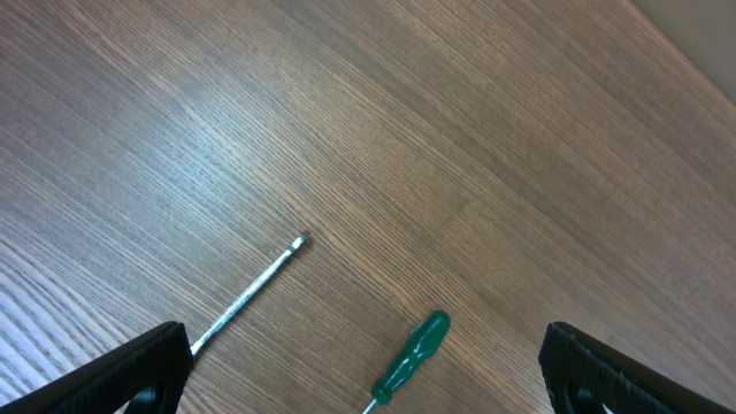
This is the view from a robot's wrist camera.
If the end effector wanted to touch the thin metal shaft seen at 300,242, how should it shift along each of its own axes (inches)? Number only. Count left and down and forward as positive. [1.8, 2.5, 5.9]
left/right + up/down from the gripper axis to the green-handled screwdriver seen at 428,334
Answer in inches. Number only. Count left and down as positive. [-1.6, 4.7]
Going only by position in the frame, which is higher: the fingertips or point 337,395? the fingertips
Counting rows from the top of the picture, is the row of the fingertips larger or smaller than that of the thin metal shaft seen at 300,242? larger
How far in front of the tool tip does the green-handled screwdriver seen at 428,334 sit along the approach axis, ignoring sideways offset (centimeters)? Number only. 12.1
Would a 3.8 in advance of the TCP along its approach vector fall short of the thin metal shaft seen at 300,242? yes
